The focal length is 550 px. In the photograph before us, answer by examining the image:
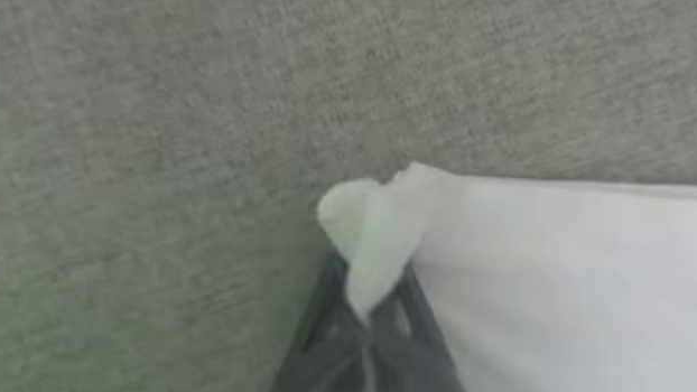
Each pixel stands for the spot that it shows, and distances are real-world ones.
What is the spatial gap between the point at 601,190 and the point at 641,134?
0.047 feet

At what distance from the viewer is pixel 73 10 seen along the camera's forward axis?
9.0 cm

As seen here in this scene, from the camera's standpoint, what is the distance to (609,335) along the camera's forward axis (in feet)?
0.307

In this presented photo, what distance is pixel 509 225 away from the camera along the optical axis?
3.61 inches

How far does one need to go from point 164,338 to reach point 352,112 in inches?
1.86

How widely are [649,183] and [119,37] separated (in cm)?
9.4

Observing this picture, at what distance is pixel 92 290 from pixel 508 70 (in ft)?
0.254

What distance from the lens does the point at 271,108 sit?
0.302 feet

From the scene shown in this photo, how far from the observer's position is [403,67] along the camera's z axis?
0.094 meters

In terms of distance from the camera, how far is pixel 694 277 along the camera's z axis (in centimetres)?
9.5

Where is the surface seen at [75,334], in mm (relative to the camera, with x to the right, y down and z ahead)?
(-42, 21, 87)

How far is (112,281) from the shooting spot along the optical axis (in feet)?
0.288

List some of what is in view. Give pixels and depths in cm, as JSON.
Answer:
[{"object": "garment", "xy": [666, 376], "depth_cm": 9.5}]

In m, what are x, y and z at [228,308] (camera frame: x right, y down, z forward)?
(-0.019, 0.018, 0.089)

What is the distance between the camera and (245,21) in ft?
0.304
